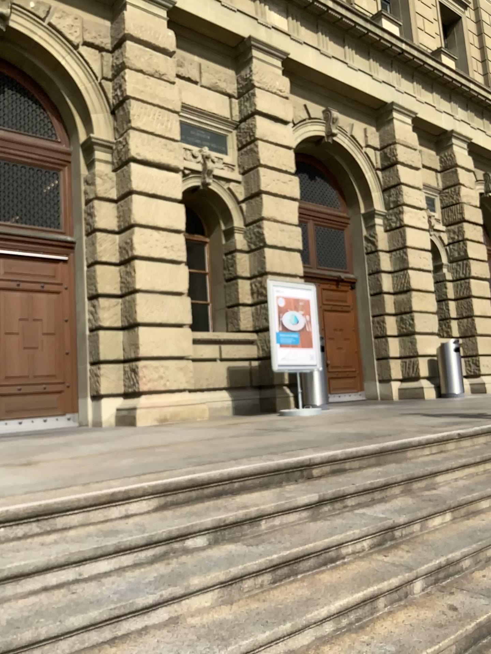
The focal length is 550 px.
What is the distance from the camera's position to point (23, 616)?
190 centimetres

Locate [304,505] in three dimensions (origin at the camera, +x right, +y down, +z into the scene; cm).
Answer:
(34, 104, 309)

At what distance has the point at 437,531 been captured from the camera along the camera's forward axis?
3.03 meters

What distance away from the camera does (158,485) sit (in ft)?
9.50

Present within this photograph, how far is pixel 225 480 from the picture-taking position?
3.12m

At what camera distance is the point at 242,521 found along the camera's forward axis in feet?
9.18

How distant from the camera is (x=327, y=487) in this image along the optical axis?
3291 mm

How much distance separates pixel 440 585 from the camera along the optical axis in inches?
100

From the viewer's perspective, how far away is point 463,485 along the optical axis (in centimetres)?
367

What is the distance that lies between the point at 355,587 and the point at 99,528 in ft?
3.74

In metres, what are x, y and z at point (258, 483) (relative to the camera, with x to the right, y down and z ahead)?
(0.08, 0.95, 3.22)

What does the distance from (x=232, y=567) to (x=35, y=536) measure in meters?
0.84

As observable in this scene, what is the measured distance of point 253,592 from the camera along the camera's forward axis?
2.29 meters

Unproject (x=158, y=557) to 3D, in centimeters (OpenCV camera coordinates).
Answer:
(-37, 101, 236)

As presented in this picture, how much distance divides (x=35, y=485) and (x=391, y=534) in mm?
1849
